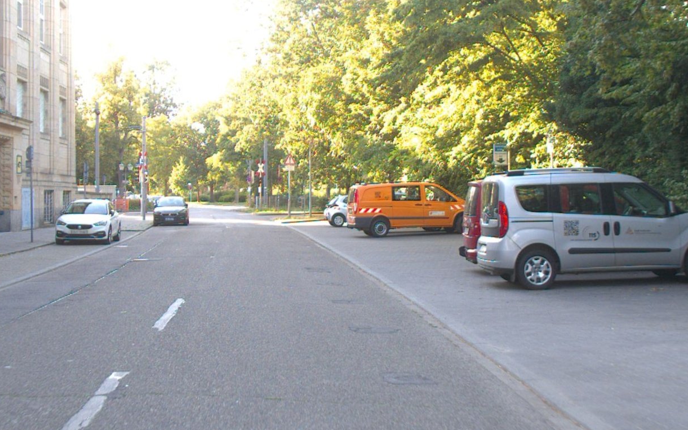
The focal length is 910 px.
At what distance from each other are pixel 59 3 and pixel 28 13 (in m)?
4.64

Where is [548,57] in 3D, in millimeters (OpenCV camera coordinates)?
(6401, -4732, 28900)

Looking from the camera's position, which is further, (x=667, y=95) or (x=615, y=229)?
(x=667, y=95)

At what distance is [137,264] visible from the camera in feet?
68.6

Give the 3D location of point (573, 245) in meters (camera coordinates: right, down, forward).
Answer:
(3.76, 0.48, 15.20)

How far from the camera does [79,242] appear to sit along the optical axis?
30.1m

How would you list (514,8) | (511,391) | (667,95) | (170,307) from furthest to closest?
(514,8) > (667,95) > (170,307) > (511,391)

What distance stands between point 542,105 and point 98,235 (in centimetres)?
1447

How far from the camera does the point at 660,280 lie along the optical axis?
15498 mm

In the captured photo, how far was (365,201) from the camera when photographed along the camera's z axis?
34.2 m

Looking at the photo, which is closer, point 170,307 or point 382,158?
point 170,307

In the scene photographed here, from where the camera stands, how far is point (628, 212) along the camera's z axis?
597 inches

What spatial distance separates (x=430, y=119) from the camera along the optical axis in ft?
118

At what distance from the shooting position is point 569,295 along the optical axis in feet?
45.3

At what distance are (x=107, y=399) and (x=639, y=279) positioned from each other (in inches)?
441

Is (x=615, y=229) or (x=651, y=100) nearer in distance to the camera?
(x=615, y=229)

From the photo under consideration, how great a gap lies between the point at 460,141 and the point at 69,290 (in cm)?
2411

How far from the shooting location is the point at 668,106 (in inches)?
753

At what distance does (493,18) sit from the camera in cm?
2488

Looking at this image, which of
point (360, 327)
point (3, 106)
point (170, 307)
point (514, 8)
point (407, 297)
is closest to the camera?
point (360, 327)

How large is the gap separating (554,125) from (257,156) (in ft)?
159

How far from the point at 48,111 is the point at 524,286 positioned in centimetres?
2987

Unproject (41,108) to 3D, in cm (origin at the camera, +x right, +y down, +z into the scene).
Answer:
(-1329, -446, 3930)
